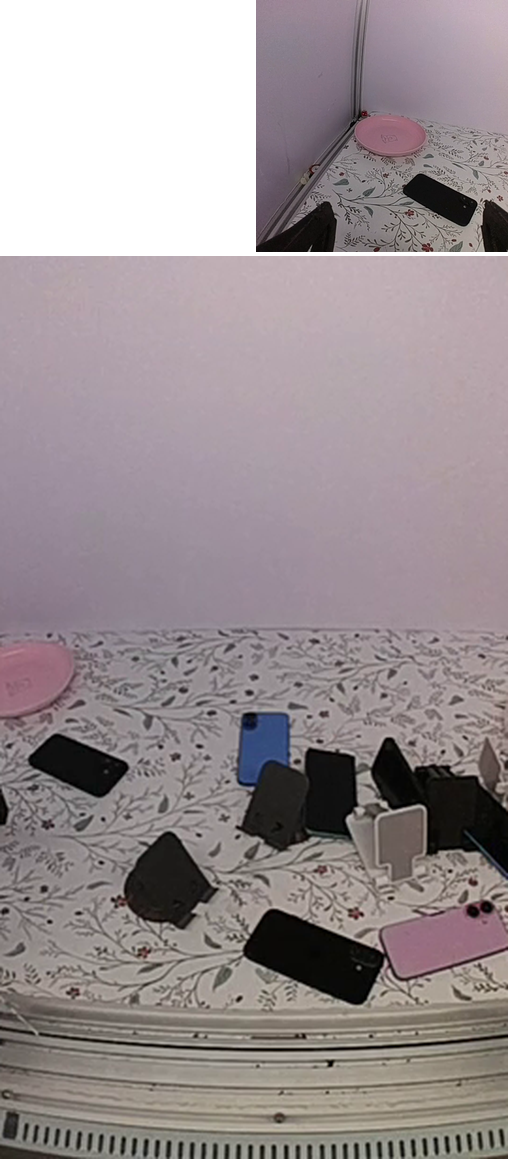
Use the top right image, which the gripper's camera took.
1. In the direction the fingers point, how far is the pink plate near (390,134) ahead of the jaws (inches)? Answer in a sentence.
Along where the gripper points, the separation between its tips and the pink plate near (390,134) is 15.4 inches.
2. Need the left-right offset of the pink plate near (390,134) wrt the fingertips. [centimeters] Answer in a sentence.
Relative to the jaws, the side-to-side position of the pink plate near (390,134) is 5.4 centimeters left.
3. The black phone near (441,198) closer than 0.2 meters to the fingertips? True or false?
false
